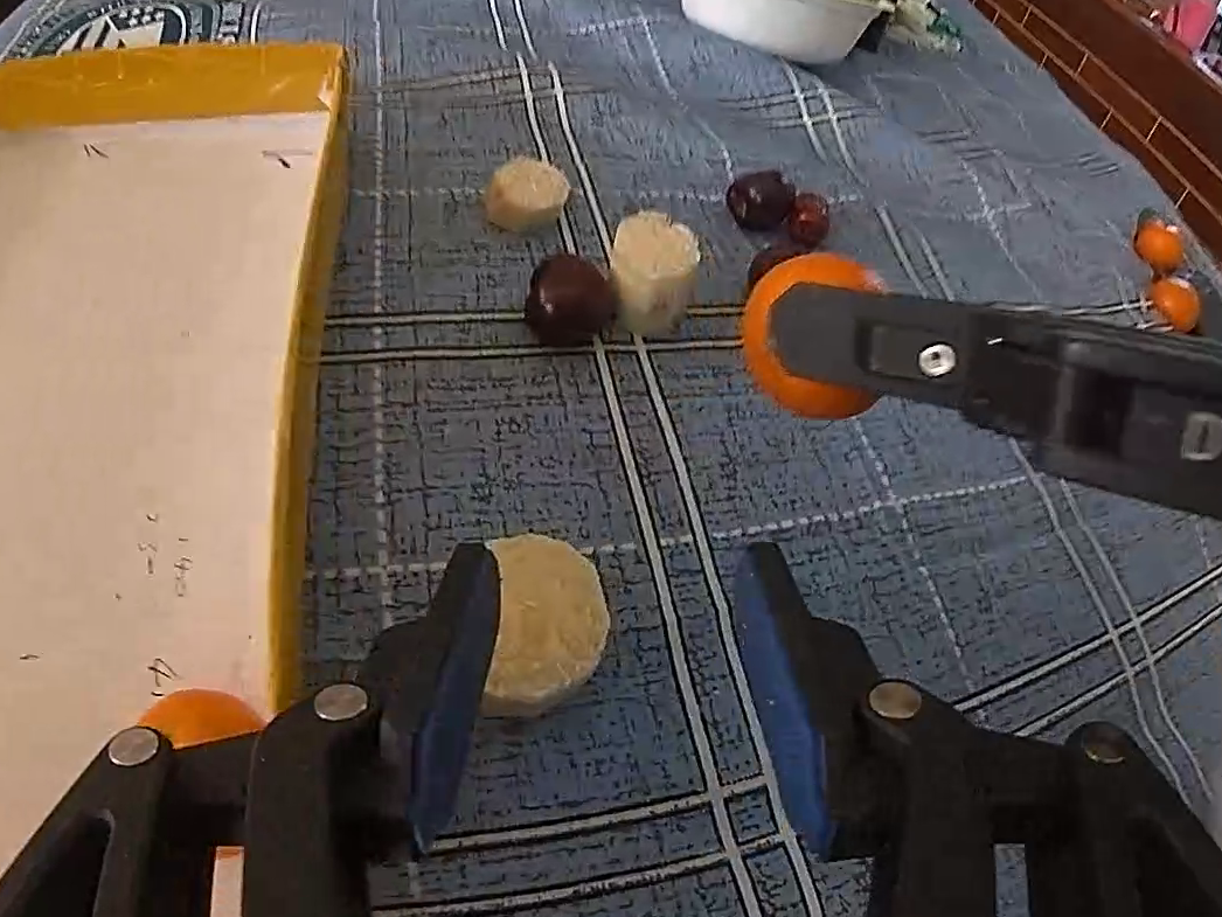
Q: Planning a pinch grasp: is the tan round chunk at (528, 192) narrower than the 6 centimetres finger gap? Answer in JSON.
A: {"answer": true}
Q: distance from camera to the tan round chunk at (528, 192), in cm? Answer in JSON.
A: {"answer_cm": 26.1}
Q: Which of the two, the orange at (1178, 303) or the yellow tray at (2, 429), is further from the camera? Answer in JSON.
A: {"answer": "orange"}
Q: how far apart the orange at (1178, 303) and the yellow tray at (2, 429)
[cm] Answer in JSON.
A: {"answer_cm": 55.0}
